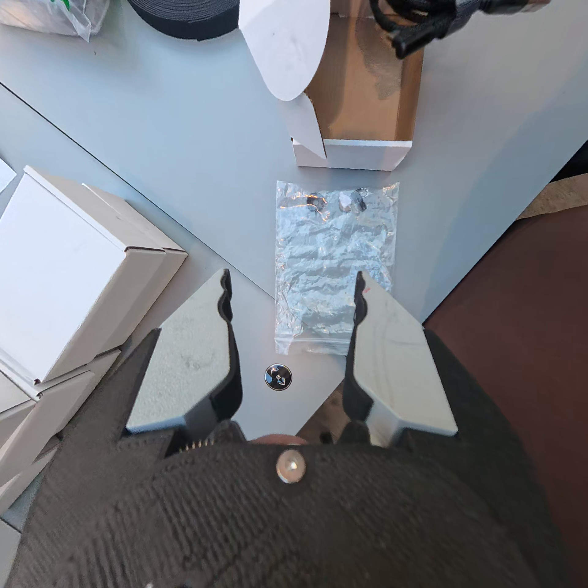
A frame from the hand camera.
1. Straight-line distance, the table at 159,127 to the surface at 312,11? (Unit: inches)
around 9.9 in
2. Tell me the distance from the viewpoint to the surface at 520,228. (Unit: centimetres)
around 25.1 cm
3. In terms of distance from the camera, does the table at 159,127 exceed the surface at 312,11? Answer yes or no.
yes
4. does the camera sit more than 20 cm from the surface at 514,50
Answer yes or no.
yes
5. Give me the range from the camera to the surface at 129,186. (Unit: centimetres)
around 29.8 cm
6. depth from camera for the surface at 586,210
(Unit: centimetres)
around 20.2 cm
